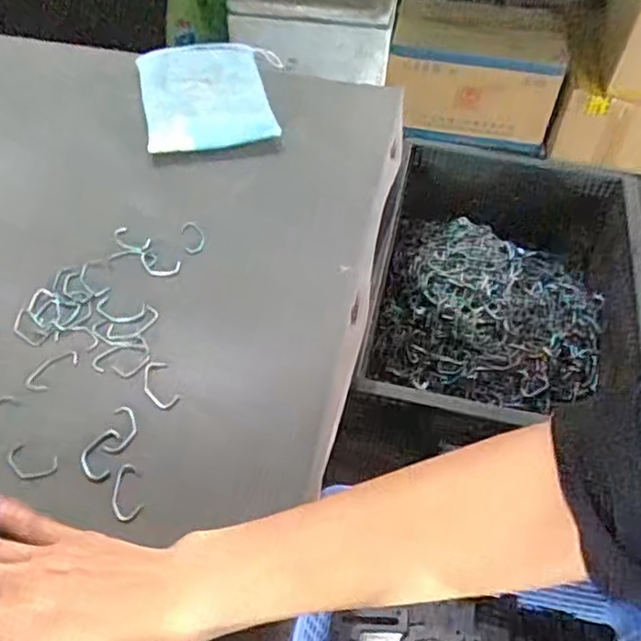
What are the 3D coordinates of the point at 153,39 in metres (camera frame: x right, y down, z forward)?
(-0.489, -0.824, 1.879)

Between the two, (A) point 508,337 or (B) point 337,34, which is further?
(B) point 337,34

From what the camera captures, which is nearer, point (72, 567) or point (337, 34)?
point (72, 567)

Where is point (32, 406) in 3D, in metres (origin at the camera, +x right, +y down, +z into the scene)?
(-0.186, 0.055, 0.413)

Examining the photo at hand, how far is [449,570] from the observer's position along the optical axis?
301 millimetres

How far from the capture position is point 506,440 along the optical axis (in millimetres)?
321

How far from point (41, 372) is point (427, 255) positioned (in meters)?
0.378

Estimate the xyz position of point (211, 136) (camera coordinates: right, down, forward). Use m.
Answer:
(-0.099, -0.167, 0.581)

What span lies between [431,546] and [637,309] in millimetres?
474

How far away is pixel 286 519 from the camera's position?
0.316 metres

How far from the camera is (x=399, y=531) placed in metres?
0.300

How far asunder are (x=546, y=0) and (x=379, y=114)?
4.557ft

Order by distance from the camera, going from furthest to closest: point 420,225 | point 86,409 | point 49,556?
1. point 420,225
2. point 86,409
3. point 49,556

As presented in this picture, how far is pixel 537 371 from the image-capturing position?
1.975 ft

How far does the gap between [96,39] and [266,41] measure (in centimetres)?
85.9

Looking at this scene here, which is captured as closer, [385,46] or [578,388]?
[578,388]

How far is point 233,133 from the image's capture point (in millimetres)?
584

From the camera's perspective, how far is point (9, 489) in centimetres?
37.6

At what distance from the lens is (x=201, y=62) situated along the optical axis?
640 mm

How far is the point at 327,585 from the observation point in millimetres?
299

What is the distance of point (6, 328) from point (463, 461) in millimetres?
329

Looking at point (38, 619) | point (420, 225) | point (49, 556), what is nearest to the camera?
point (38, 619)

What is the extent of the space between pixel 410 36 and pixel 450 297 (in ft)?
4.056
